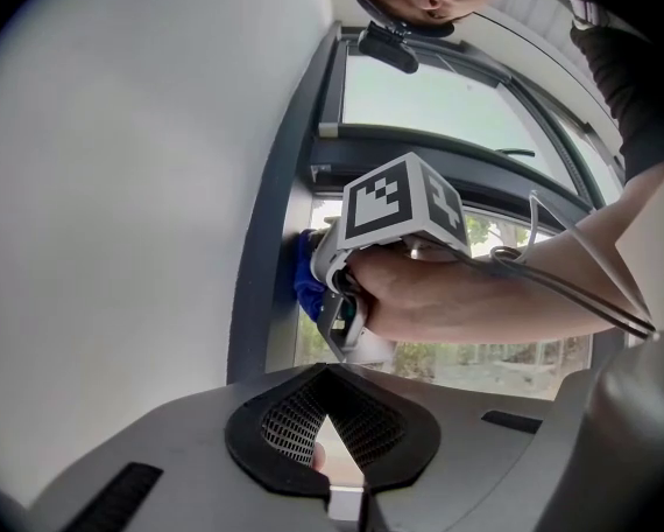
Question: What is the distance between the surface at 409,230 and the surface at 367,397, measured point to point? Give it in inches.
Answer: It comes to 3 in.

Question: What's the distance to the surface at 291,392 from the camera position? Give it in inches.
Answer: 3 in.

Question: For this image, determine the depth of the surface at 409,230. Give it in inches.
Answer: Maybe 4 in.

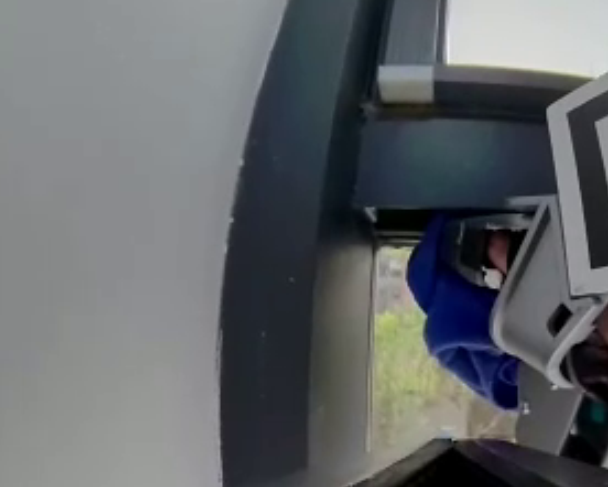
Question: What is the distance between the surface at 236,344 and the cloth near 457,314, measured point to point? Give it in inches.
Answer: It comes to 5 in.

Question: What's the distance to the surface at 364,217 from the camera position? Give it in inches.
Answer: 9 in.

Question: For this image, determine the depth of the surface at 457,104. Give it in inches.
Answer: Maybe 7 in.

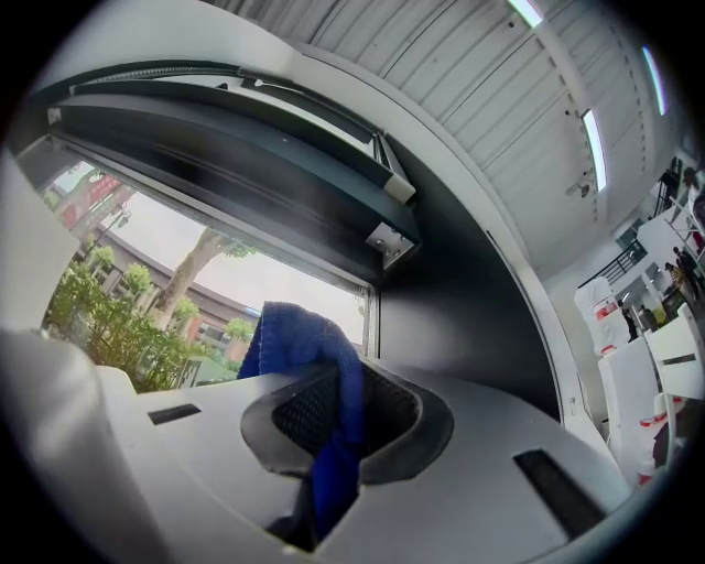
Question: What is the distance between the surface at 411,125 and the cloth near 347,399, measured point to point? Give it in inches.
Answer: It comes to 70 in.

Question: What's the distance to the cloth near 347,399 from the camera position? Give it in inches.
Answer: 3 in.

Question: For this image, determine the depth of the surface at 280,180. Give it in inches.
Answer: Maybe 5 in.

